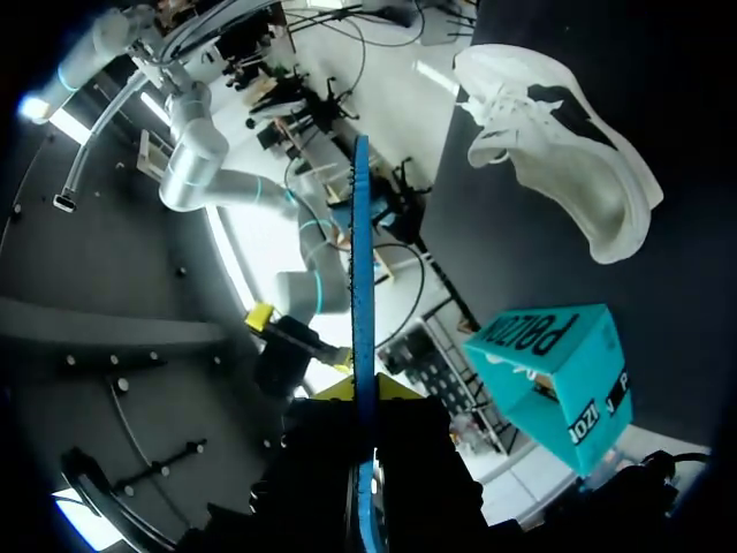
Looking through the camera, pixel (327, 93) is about 100.7in away.
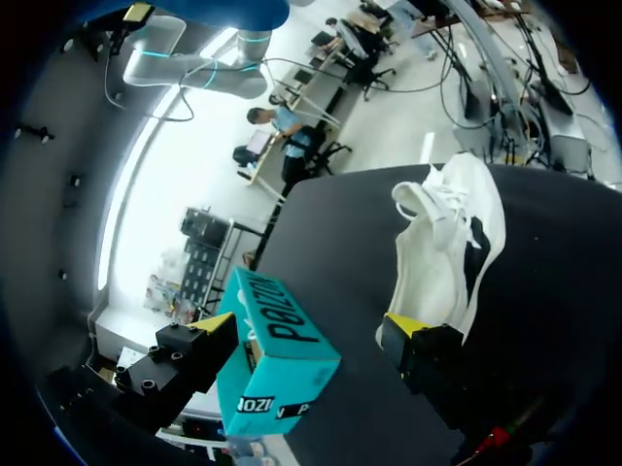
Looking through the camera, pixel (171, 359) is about 2.0in away.
